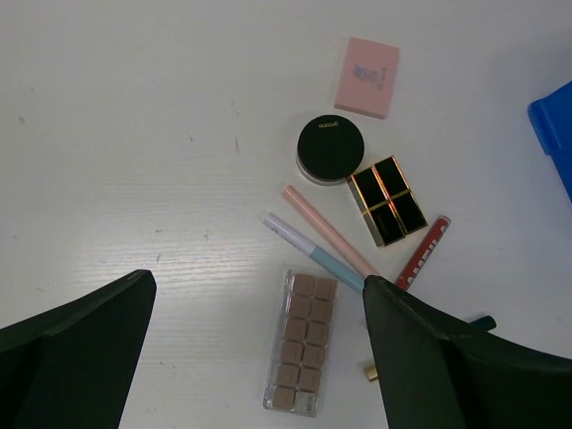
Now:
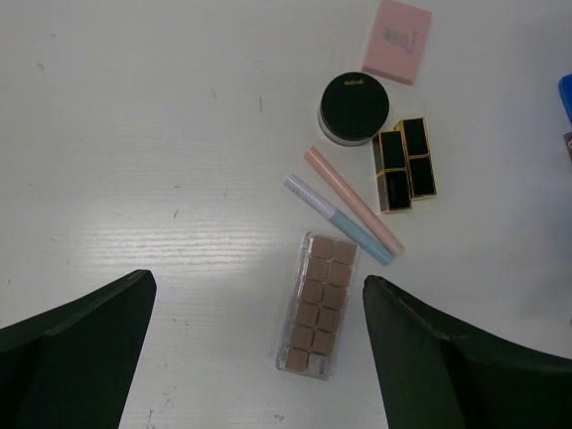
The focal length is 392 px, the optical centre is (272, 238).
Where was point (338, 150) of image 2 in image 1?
[315, 188]
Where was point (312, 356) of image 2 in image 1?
[298, 393]
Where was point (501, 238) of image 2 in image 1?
[481, 266]
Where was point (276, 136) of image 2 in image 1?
[254, 176]
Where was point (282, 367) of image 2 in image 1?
[269, 406]
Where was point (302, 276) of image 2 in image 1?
[285, 314]
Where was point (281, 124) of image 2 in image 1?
[258, 165]
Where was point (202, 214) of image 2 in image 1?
[184, 257]
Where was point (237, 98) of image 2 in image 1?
[214, 142]
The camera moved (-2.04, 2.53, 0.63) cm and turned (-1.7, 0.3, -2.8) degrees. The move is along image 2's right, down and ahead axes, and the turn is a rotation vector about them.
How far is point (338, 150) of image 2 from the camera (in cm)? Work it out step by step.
Match in image 1: (315, 188)
Lens distortion: small
Corrected for the turn = (315, 188) rotated by (1.7, -0.3, 2.8) degrees = (316, 178)
Disparity in y = 178 − 150 = 28 px
Pixels from centre = 178 − 238 = -60 px
Depth = (focal length × move down − pixels from centre × move ahead) ÷ disparity = (392 × 2.53 − (-60) × 0.63) ÷ 28 = (991.76 − (-37.8)) ÷ 28 = 1029.56 ÷ 28 = 36.8 cm
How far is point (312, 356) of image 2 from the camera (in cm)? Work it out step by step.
Match in image 1: (298, 393)
Lens distortion: small
Corrected for the turn = (298, 393) rotated by (1.7, -0.3, 2.8) degrees = (288, 381)
Disparity in y = 381 − 356 = 25 px
Pixels from centre = 381 − 238 = 143 px
Depth = (focal length × move down − pixels from centre × move ahead) ÷ disparity = (392 × 2.53 − 143 × 0.63) ÷ 25 = (991.76 − 90.09) ÷ 25 = 901.67 ÷ 25 = 36.1 cm
